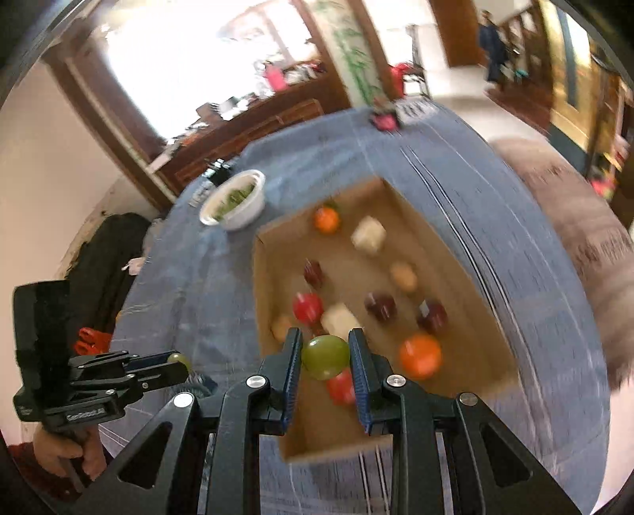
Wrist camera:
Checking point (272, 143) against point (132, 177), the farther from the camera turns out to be point (132, 177).
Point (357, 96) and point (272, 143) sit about 82.9 cm from each other.
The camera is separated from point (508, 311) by 18.4 cm.
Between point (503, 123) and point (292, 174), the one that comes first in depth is point (292, 174).
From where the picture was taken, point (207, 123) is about 110.3 cm away.
